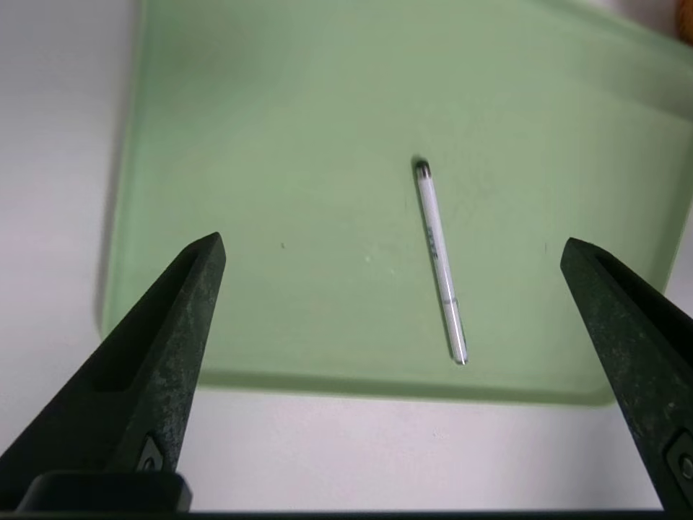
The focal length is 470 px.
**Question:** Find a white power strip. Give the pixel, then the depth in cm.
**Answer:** I'd need a view that shows the white power strip, and this one doesn't.

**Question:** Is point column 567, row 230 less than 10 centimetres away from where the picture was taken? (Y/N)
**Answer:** N

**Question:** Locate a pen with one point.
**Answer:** column 440, row 261

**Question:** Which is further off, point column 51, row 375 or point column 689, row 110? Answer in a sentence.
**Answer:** In this photo, of point column 51, row 375 and point column 689, row 110, the more distant one is point column 689, row 110.

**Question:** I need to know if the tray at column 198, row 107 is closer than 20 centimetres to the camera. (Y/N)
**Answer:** N

